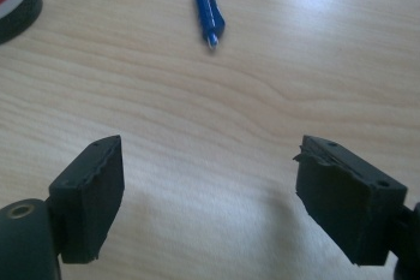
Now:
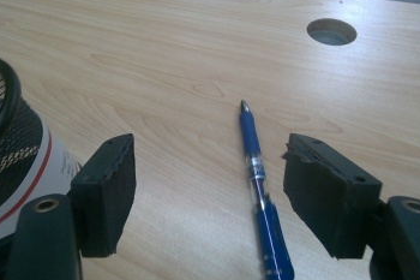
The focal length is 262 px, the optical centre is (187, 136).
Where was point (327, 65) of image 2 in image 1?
out of view
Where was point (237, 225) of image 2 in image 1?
[178, 9]
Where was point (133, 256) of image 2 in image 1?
[84, 35]
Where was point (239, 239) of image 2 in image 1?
[180, 17]
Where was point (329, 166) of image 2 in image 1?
on the gripper
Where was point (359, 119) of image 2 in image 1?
out of view
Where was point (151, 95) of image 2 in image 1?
out of view
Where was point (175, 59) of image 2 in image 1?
out of view
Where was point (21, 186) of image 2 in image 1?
out of view
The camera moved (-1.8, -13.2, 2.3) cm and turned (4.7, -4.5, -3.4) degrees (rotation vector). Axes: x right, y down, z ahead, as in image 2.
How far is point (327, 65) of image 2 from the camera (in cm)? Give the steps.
Same point in image 1: out of view, so can't triangulate
Estimated depth ≈ 25.0 cm
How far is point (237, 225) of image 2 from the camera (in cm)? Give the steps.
Same point in image 1: (178, 9)
Lens distortion: small
Without the rotation = (178, 9) rotated by (-4.7, 4.5, 3.4) degrees = (205, 35)
Shift in y = 35 − 225 = -190 px
Pixels from centre = 35 − 136 = -101 px
Depth = (focal length × move down − pixels from centre × move ahead) / shift = (262 × (-13.2) − (-101) × 2.3) / (-190) = (-3458.4 − (-232.3)) / (-190) = -3226.1 / (-190) = 17.0 cm
